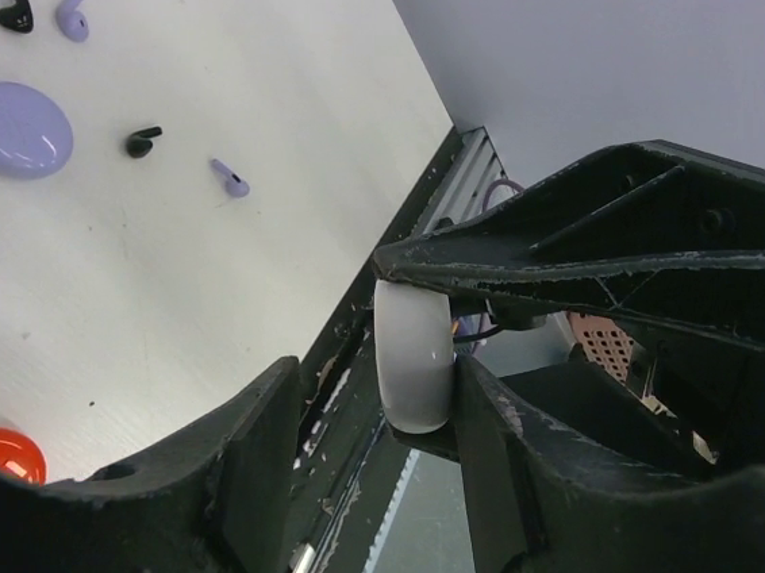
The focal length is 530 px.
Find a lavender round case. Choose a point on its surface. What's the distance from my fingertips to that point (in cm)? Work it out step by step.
Where the fingertips would meet: at (374, 361), depth: about 14.9 cm
Lavender round case: at (14, 129), depth: about 26.1 cm
Forward = object depth - fingertip depth = 26.1 - 14.9 = 11.2 cm
Right of the fingertips: about -18.2 cm
Down from the fingertips: about -10.2 cm
Total distance = sqrt(forward^2 + right^2 + down^2) = sqrt(11.2^2 + (-18.2)^2 + (-10.2)^2) = 23.7 cm
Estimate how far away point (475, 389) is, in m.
0.115
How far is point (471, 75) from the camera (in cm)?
71.2
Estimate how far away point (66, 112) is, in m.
0.300
